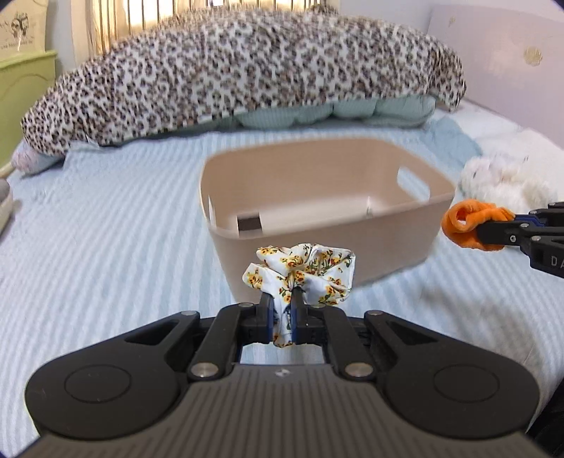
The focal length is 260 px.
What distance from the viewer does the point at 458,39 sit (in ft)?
2.71

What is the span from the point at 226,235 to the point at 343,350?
0.15m

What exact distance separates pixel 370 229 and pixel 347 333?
6.57 inches

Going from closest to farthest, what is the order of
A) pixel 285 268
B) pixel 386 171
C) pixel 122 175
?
pixel 285 268 < pixel 386 171 < pixel 122 175

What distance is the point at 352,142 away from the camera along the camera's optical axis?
394mm

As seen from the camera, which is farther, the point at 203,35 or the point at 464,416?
the point at 203,35

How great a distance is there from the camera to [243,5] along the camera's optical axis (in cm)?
110.6

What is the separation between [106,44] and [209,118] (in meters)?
1.37

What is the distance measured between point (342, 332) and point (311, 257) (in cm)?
8.0

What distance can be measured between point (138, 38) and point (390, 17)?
4.076 feet

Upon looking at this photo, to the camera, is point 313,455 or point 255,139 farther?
point 255,139

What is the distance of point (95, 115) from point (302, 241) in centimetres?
74.8

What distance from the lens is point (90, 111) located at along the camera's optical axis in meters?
0.56

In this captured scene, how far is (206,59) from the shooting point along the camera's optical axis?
56.8 centimetres

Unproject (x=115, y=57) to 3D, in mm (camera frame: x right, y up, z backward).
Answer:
(-511, 527, -547)

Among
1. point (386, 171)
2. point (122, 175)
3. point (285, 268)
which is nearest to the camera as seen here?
point (285, 268)

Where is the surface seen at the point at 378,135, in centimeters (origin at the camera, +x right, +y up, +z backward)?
(28.1, 27.7, -69.9)

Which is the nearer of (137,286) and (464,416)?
(464,416)

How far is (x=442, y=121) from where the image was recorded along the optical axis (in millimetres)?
710

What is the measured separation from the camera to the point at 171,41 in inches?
22.21

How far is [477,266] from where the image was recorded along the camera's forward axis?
12.25 inches

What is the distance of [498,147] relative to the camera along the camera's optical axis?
560 millimetres

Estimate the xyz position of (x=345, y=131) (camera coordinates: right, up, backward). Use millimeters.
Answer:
(183, 286, -716)
